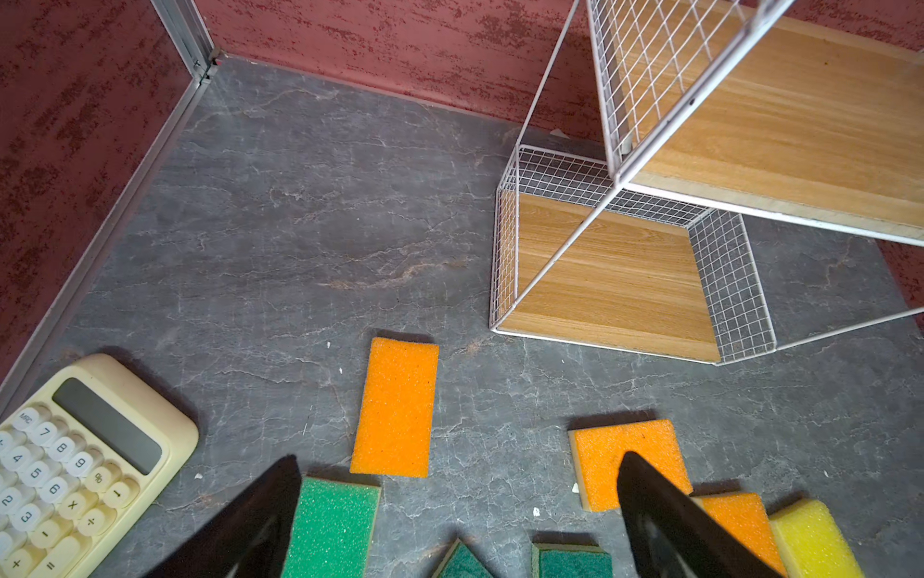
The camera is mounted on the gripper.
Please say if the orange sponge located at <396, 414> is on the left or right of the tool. Going by the photo, left.
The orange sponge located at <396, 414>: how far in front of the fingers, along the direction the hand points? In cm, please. That'd be 16.7 cm.
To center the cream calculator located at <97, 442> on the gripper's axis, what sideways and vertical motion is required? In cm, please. Move the gripper 28.6 cm to the left and 13.2 cm down.
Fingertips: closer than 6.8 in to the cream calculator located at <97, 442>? No.
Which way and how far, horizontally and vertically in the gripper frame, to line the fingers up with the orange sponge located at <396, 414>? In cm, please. The sideways and vertical offset from the gripper's axis to the orange sponge located at <396, 414> is 5.7 cm to the left and 15.4 cm down.
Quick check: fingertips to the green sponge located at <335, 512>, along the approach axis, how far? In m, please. I'd say 0.105 m.
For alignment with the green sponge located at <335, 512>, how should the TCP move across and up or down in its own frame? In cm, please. The alignment correction needed for the green sponge located at <335, 512> in the gripper's frame is 10.2 cm to the left and 19.3 cm down.
